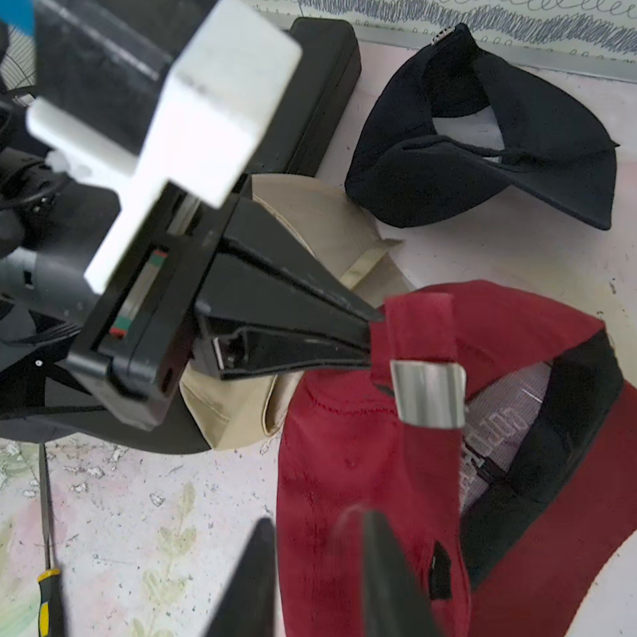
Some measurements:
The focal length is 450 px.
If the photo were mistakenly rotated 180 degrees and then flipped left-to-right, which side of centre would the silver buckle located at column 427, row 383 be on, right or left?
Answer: Right.
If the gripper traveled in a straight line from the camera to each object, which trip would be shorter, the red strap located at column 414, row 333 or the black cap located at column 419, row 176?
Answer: The red strap.
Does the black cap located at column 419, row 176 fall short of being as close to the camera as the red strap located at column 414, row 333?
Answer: Yes.
